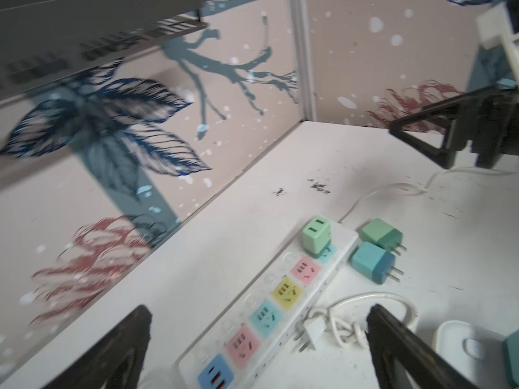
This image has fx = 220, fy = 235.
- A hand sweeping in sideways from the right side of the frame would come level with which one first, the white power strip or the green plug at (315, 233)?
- The green plug
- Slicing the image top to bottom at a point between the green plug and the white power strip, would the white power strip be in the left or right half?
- Left
